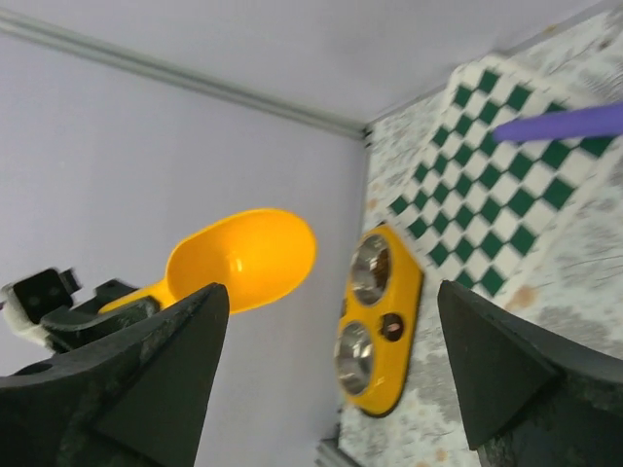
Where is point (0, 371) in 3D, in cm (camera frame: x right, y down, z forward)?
(-50.0, 22.2, 69.7)

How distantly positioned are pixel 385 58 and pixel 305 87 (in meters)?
0.197

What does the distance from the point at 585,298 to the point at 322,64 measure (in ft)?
1.840

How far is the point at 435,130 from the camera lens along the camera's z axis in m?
0.747

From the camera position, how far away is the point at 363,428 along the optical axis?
31.39 inches

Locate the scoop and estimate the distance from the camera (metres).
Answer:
(245, 257), 0.276 metres

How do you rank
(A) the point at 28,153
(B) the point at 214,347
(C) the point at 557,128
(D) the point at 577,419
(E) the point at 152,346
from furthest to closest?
(A) the point at 28,153
(C) the point at 557,128
(B) the point at 214,347
(E) the point at 152,346
(D) the point at 577,419

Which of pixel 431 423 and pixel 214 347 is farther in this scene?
pixel 431 423

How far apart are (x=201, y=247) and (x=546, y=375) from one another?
239mm

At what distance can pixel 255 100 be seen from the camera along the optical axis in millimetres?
906

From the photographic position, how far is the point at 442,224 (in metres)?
0.691

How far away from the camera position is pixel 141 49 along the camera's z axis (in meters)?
0.774

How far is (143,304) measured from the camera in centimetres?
30.4

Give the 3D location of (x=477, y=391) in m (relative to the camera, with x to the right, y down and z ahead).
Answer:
(0.044, 0.042, 0.107)

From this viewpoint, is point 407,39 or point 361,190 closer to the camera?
point 407,39

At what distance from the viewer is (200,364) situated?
0.121 m

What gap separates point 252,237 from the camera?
0.265 metres

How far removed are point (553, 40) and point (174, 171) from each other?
26.79 inches
